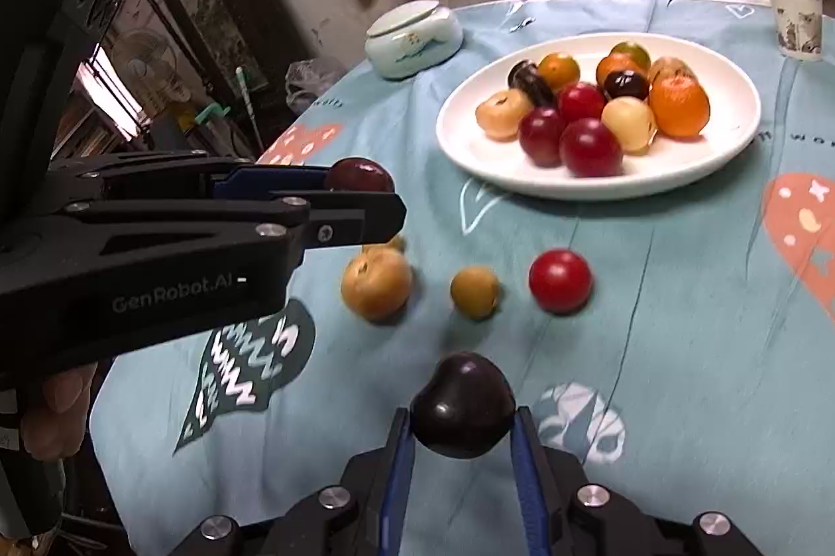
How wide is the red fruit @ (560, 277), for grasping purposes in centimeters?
Best guess: 3.1 centimeters.

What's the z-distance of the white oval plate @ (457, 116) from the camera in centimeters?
Close to 31.1 centimeters.

